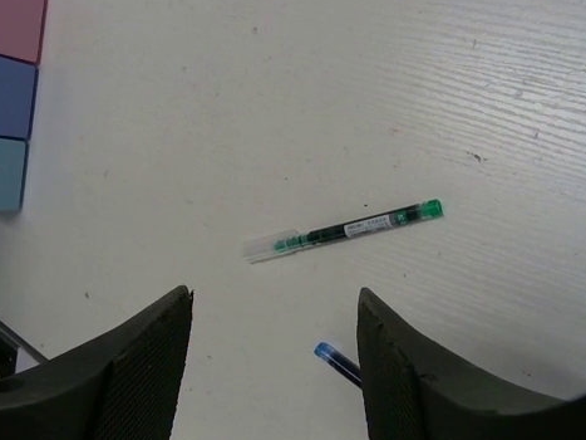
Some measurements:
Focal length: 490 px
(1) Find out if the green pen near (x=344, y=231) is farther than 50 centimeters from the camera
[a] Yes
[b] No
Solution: b
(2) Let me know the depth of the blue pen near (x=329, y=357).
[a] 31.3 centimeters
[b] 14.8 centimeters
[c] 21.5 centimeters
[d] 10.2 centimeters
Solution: a
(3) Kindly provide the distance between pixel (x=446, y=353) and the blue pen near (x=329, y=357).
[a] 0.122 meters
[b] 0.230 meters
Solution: b
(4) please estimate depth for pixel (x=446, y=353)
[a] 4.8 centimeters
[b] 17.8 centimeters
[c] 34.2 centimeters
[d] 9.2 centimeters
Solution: d
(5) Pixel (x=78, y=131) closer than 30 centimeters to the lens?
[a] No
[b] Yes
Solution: a
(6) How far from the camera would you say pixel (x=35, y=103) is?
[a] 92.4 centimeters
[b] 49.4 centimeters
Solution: b
